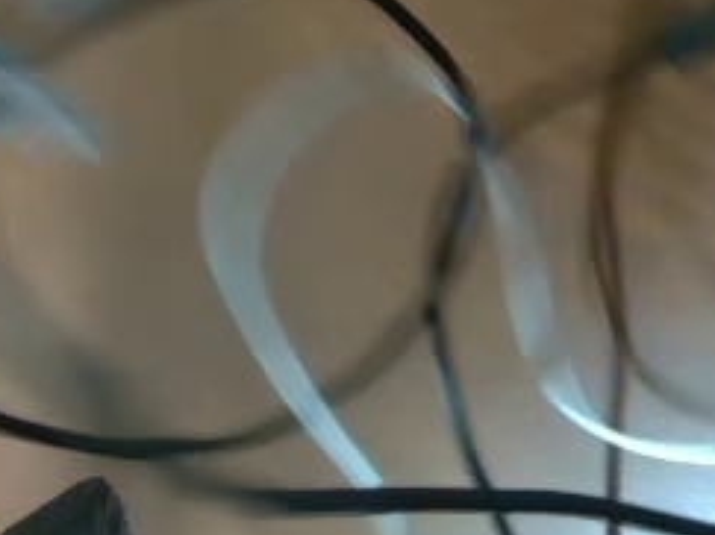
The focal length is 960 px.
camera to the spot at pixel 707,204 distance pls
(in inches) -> 10.6 inches
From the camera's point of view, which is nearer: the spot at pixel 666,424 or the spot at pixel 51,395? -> the spot at pixel 666,424
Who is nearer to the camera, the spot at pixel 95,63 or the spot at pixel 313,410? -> the spot at pixel 313,410
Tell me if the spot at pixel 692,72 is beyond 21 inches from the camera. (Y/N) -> N
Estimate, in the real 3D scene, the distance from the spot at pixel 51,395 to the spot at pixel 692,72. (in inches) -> 15.4 inches
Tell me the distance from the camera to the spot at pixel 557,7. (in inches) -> 12.3 inches
